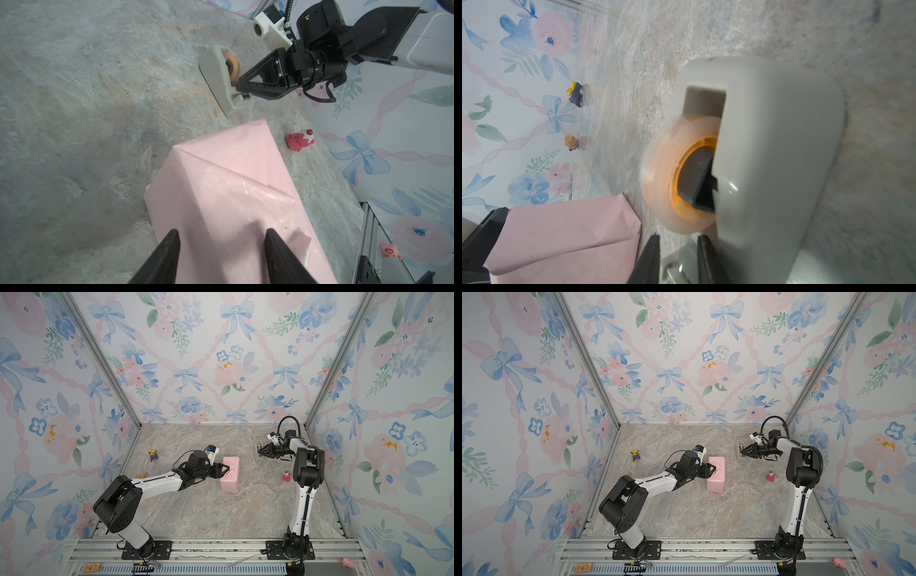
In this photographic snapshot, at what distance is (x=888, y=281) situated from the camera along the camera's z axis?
0.074 meters

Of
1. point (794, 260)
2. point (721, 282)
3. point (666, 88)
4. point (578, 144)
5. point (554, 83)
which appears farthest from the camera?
point (554, 83)

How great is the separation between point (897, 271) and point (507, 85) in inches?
36.19

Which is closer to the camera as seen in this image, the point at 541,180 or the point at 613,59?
the point at 613,59

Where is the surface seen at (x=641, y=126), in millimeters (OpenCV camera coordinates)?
(-60, -19, 241)

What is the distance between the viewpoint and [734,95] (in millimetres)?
61

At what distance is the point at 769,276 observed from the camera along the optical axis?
8.8 cm

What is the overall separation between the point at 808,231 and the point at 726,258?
4.2 centimetres

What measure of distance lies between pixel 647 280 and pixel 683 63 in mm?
151

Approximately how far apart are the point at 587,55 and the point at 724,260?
596 millimetres

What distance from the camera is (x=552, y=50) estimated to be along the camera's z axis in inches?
26.95

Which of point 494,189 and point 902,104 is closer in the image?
point 902,104

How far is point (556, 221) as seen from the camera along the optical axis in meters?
0.219

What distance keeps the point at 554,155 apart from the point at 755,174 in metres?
0.912

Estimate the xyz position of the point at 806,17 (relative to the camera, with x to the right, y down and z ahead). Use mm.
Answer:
(56, -56, 94)

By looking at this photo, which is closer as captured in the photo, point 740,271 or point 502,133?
point 740,271

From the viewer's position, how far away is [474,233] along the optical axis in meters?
0.250

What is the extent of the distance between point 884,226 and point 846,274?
0.024m

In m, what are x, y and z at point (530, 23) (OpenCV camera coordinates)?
(-0.542, -0.377, 0.631)

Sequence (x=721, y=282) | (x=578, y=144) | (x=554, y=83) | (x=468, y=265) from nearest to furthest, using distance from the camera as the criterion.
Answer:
(x=721, y=282)
(x=468, y=265)
(x=578, y=144)
(x=554, y=83)

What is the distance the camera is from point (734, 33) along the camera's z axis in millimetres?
128

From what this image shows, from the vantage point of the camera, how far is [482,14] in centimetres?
55.7

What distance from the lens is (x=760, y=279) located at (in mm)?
84
